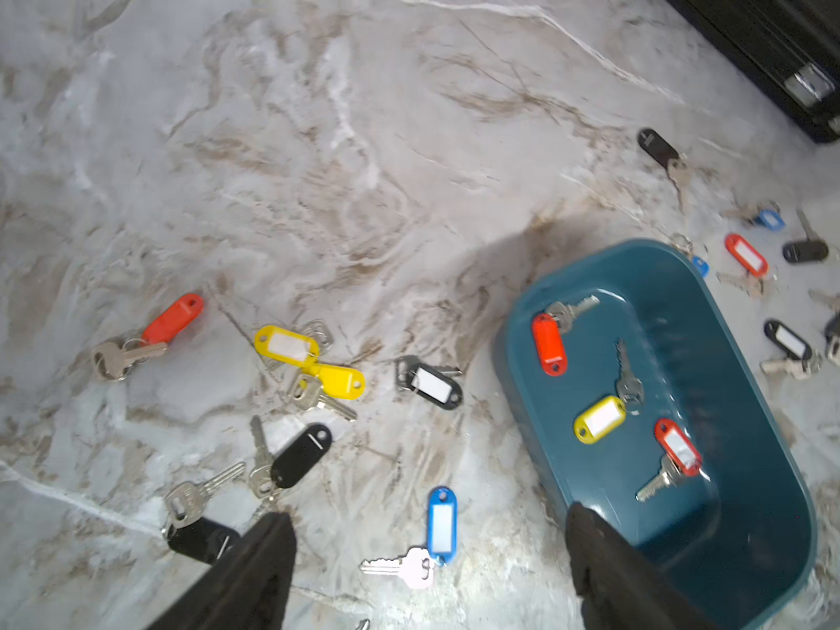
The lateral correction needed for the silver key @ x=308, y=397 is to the left.
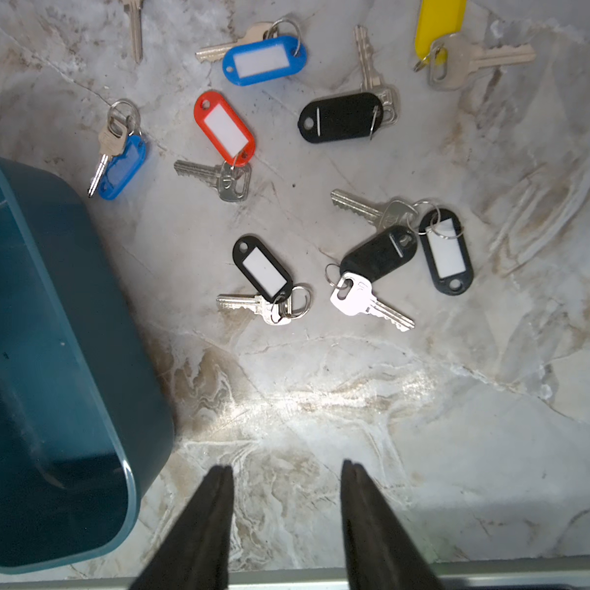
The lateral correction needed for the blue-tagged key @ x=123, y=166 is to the left.
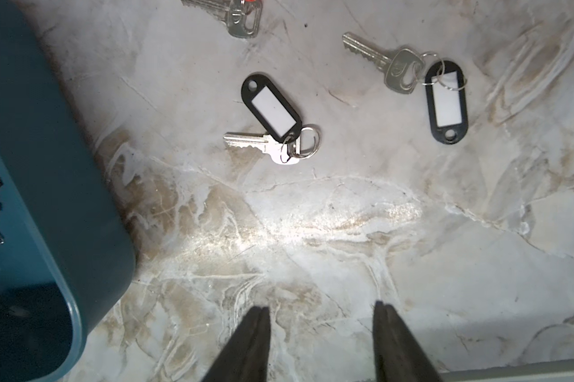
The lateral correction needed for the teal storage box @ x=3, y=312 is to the left.
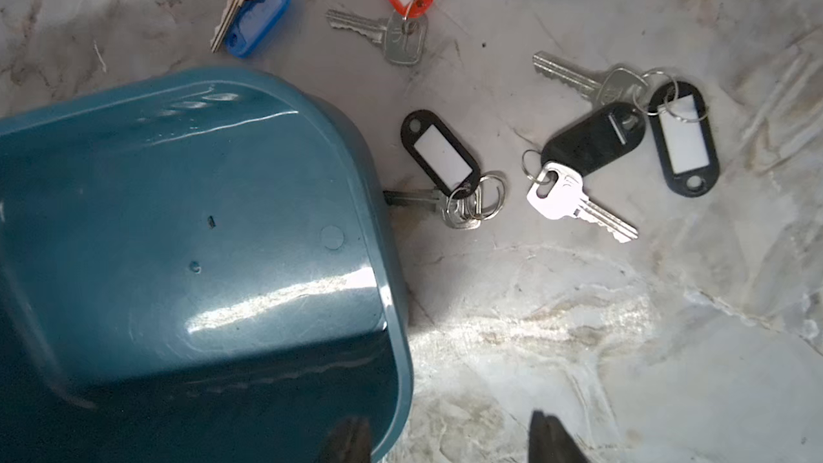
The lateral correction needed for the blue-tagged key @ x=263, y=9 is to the left.
